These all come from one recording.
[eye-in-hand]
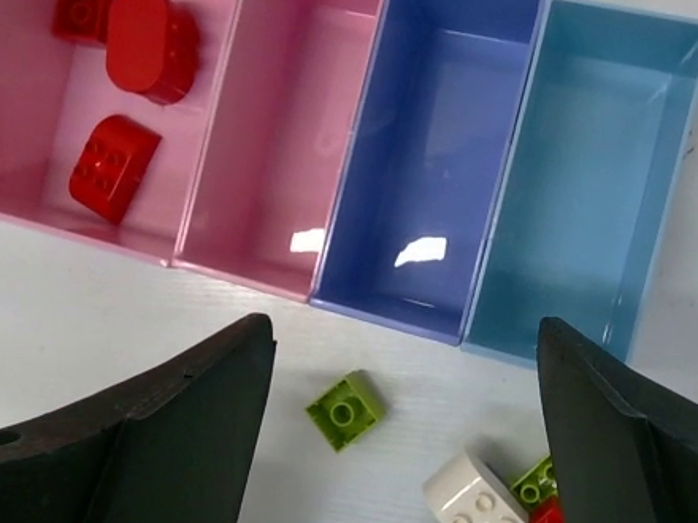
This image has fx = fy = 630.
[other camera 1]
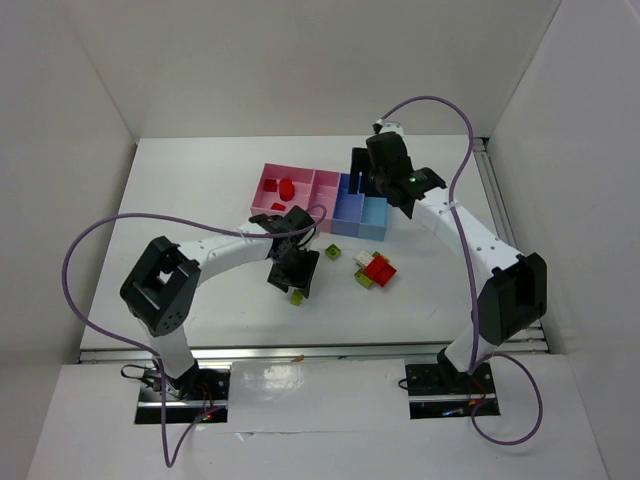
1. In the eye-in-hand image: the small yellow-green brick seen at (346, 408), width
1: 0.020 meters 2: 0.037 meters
2
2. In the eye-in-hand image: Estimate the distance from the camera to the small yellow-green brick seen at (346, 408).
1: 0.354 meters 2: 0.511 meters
1
